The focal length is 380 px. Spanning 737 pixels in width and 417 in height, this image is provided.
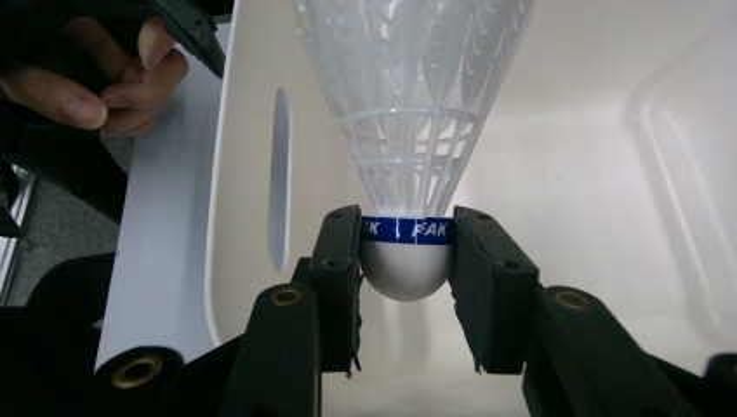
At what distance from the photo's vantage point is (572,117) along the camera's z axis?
0.263 meters

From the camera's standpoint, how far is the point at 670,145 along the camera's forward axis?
0.248m

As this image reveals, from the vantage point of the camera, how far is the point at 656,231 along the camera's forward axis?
23.2 cm

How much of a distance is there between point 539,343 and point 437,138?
0.149ft

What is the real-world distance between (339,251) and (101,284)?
19.15 inches

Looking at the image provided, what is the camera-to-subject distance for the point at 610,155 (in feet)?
0.827

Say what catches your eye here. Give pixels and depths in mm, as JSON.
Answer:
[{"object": "white plastic shuttlecock", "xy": [409, 131], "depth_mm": 82}]

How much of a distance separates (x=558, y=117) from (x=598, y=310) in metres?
0.236

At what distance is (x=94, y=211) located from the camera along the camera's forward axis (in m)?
1.070

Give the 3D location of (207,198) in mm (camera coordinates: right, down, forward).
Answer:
(-118, -7, 277)

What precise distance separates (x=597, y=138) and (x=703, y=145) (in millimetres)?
58

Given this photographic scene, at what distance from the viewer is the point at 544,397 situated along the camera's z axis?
0.065m

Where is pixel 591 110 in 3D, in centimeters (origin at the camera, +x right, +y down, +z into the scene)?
(15.6, -6.8, 26.1)

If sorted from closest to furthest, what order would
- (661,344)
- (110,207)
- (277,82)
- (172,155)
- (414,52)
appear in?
(414,52) < (277,82) < (661,344) < (172,155) < (110,207)

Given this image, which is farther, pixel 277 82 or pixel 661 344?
pixel 661 344

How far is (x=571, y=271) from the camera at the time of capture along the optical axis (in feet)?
0.755

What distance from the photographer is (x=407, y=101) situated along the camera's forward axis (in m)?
0.079

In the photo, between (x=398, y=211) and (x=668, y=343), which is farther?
(x=668, y=343)
